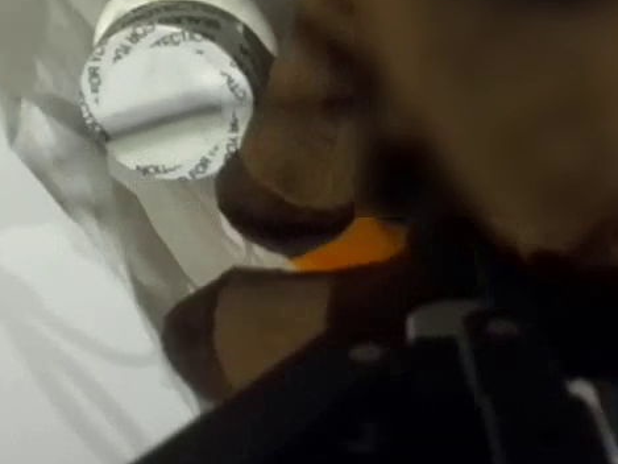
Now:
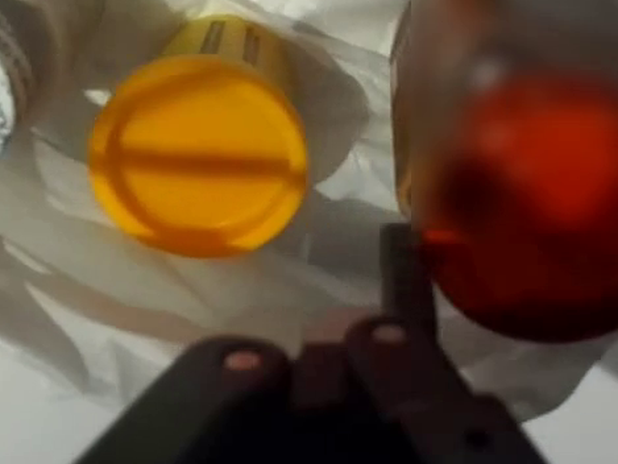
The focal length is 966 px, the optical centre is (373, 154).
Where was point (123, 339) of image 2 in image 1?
hidden
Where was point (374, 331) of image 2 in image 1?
on the gripper
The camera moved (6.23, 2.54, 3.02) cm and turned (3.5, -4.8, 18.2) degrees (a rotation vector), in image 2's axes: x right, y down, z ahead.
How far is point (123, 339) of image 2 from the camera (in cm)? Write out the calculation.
In image 1: hidden, so can't triangulate
Depth ~ 19.5 cm
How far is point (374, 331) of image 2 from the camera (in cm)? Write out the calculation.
In image 1: it moves with the camera, so can't triangulate
Depth ~ 12.5 cm
